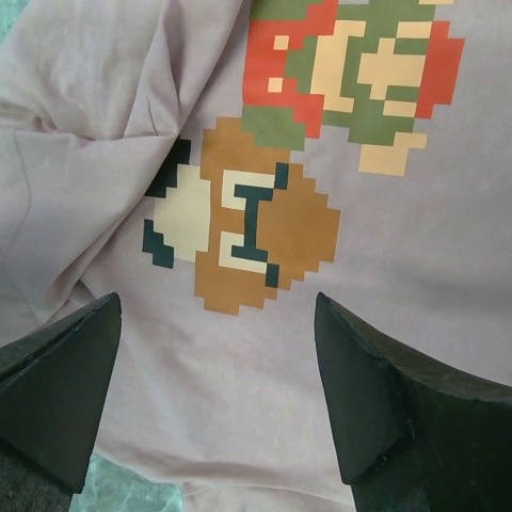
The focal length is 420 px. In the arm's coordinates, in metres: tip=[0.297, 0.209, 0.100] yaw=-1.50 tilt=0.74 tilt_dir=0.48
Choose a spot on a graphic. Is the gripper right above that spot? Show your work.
Graphic: pixel (365, 68)
Spot straight below the gripper: (275, 256)
Gap right in the picture ≈ 0.041 m
Gap up in the picture ≈ 0.093 m
Picture right, in the arm's axes = (cos(yaw), sin(yaw)) = (cos(-1.50), sin(-1.50)) = (0.071, -0.997)
Picture up, in the arm's axes = (-sin(yaw), cos(yaw)) = (0.997, 0.071)
Move = gap right × picture right + gap up × picture up = 0.041 × (0.071, -0.997) + 0.093 × (0.997, 0.071) = (0.096, -0.034) m
Target = tip + move = (0.297, 0.209) + (0.096, -0.034) = (0.393, 0.175) m
Distance to move = √(0.096² + (-0.034)²) = 0.102 m
Lined up (within 0.02 m)? 0.102 ≥ 0.02, so no
